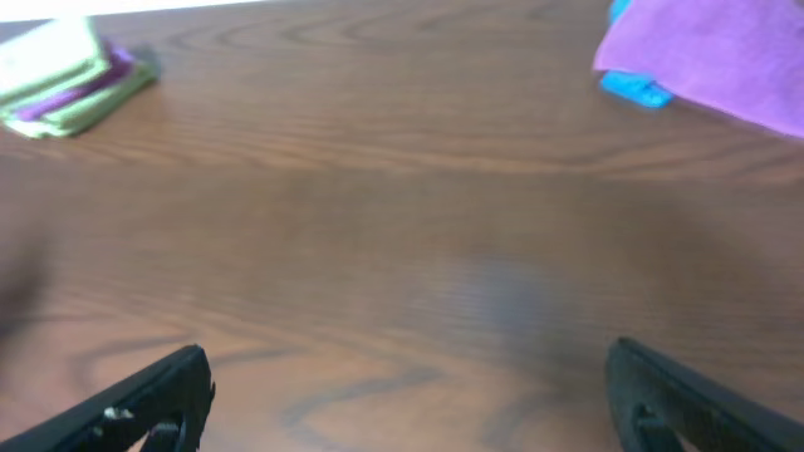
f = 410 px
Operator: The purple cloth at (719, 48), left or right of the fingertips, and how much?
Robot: right 27.8 centimeters
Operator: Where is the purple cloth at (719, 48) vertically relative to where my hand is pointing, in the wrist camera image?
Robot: up 6.5 centimeters
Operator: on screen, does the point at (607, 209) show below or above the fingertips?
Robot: above
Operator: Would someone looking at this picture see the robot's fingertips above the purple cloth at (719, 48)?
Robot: no
